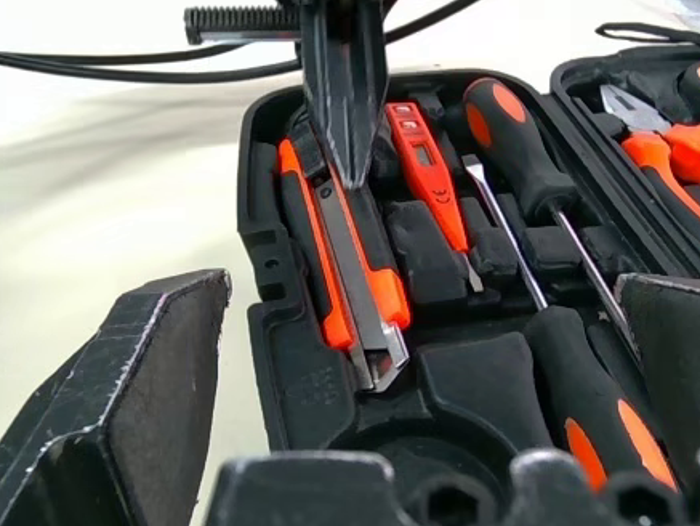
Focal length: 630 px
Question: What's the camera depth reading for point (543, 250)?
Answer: 22.5cm

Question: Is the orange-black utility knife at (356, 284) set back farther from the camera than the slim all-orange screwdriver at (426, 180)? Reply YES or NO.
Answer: NO

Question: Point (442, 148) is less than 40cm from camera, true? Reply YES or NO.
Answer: YES

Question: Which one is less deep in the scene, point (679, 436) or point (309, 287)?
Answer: point (679, 436)

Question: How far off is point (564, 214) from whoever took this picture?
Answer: 24.8cm

